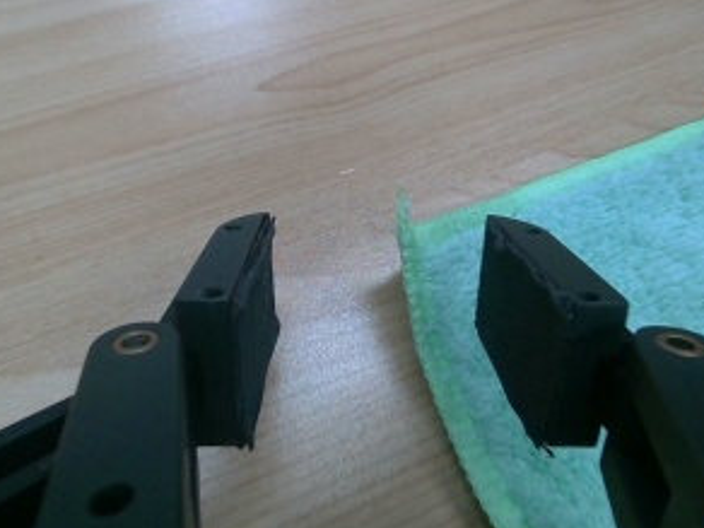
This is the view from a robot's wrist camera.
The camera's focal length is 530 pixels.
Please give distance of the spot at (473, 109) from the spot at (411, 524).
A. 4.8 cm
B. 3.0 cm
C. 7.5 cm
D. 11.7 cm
D.
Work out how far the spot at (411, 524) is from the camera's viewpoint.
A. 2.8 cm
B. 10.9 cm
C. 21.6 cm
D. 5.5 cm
B.
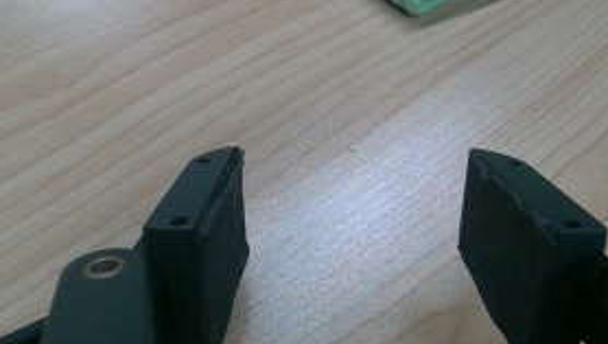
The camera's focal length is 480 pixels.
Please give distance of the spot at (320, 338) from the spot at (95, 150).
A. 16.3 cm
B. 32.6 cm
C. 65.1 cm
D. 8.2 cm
D.
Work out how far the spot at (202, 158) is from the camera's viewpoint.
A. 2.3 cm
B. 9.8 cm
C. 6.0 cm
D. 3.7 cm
B.
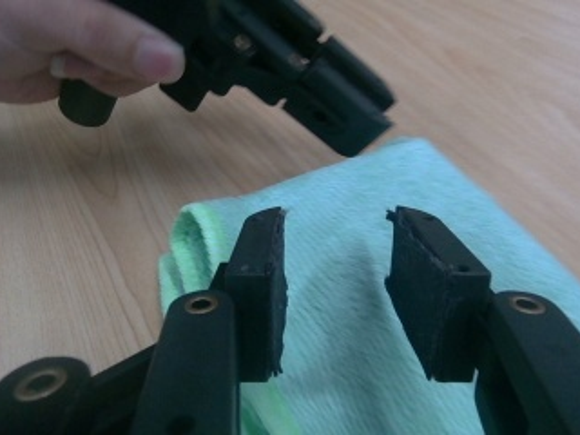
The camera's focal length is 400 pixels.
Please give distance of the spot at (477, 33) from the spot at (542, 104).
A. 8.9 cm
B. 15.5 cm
A.
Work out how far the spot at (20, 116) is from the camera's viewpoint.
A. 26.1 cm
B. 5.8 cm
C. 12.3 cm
A.
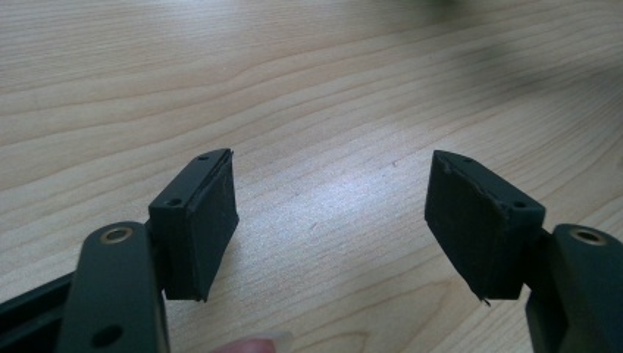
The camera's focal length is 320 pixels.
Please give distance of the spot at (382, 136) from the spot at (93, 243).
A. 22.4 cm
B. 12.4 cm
B.
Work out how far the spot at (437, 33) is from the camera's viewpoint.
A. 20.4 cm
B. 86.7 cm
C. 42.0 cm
A.
